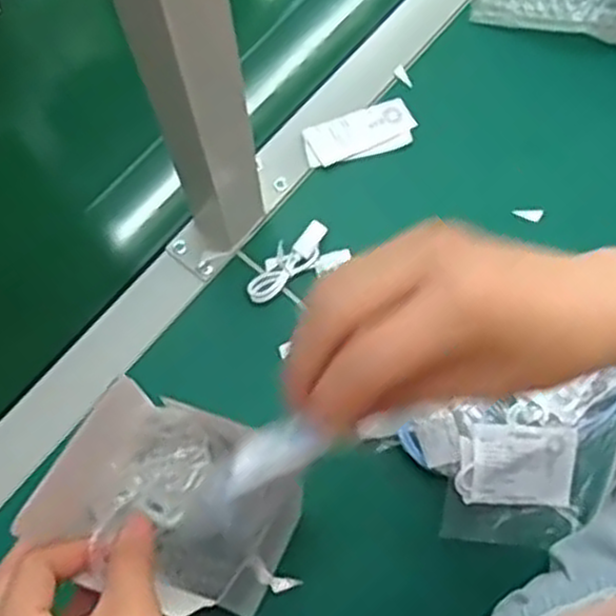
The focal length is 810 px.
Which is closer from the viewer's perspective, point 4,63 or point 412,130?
point 412,130

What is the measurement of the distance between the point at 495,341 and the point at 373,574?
305 mm

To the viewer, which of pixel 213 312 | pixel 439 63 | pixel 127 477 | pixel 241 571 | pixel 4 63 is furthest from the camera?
pixel 4 63

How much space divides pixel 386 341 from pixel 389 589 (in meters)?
0.305

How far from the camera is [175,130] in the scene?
1.531 ft

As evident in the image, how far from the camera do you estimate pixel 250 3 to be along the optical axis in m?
1.089

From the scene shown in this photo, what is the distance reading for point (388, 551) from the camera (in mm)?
523

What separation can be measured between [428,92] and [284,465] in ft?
1.417

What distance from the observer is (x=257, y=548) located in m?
0.520

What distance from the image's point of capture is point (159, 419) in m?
0.357

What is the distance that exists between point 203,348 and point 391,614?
0.207 metres

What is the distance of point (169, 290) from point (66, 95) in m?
0.447

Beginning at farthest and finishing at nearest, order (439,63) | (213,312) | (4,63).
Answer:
(4,63)
(439,63)
(213,312)

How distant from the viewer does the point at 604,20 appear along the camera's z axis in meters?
0.609

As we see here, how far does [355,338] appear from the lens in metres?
0.266

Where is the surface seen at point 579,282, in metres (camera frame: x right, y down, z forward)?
(0.095, -0.009, 0.287)

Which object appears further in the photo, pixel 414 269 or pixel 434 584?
pixel 434 584

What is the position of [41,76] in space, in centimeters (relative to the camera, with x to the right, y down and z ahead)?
(-29.8, -25.9, 89.4)

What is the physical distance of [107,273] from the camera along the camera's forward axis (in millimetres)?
1045

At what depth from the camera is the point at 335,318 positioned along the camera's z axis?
26.7 cm

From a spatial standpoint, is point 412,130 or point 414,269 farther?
point 412,130

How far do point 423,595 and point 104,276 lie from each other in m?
0.661

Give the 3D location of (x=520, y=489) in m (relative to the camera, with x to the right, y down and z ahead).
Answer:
(0.134, 0.114, 0.522)
